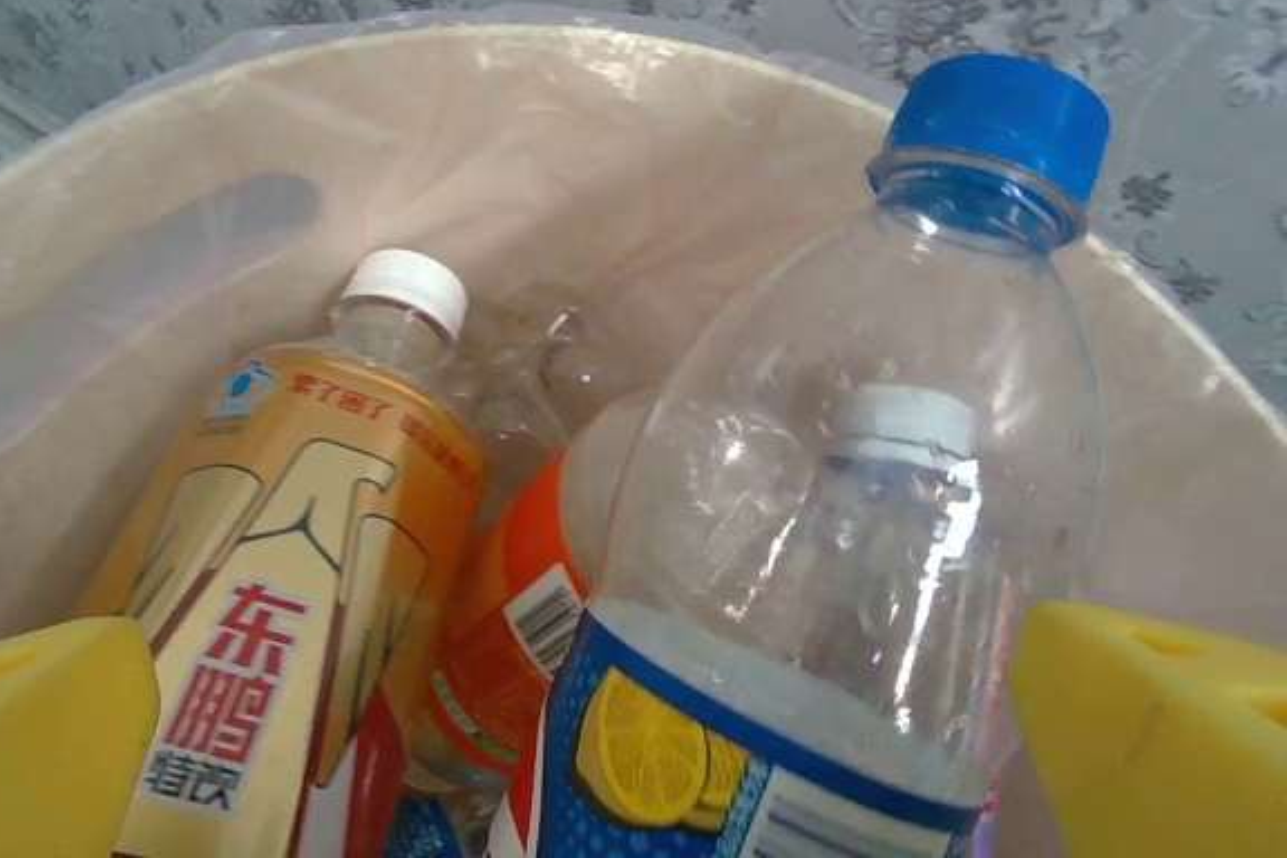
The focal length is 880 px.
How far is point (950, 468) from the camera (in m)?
0.111
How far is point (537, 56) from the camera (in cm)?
17.7
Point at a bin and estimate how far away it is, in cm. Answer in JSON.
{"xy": [48, 322], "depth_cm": 16.1}
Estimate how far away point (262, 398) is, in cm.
16.6
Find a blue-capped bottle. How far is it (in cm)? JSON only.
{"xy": [863, 477], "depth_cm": 11.3}
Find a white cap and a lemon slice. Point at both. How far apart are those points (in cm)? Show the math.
White cap: at (410, 278), depth ≈ 20.1 cm
Lemon slice: at (644, 758), depth ≈ 10.4 cm
Offset in the image plane ≈ 7.8 cm
Depth offset = 20.1 - 10.4 = 9.7 cm
Straight-line distance = sqrt(offset in the image plane^2 + depth offset^2) = sqrt(7.8^2 + 9.7^2) = 12.4 cm
